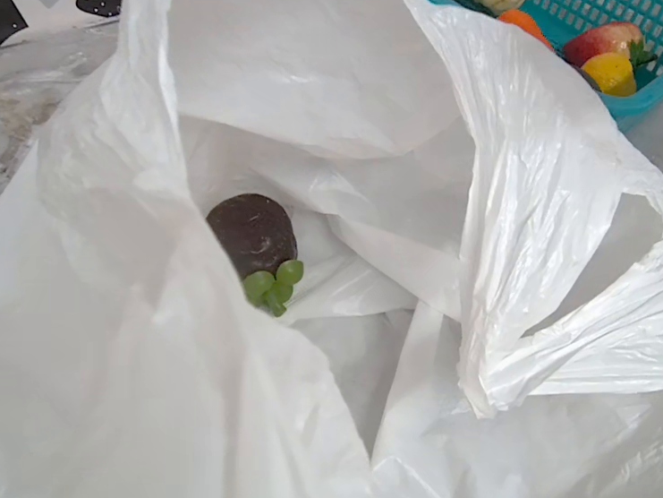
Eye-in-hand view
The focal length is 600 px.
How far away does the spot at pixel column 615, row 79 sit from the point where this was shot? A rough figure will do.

It's about 48 cm away.

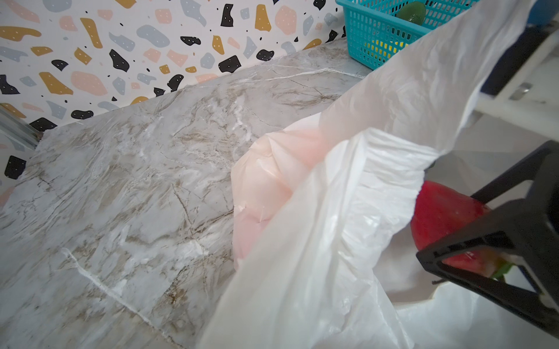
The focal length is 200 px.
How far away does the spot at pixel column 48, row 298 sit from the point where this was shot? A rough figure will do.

It's about 26 cm away.

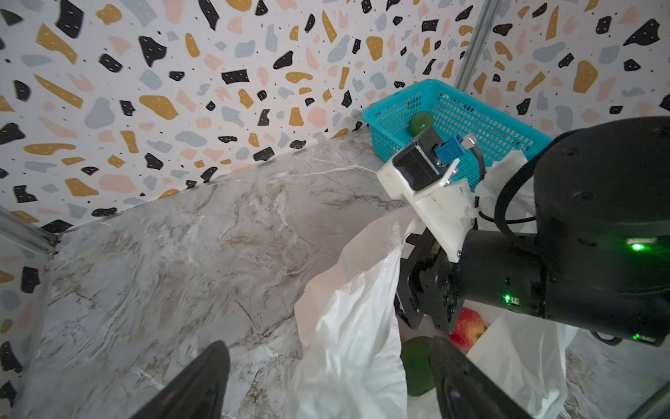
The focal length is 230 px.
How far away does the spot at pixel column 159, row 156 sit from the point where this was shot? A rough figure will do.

It's about 53 cm away.

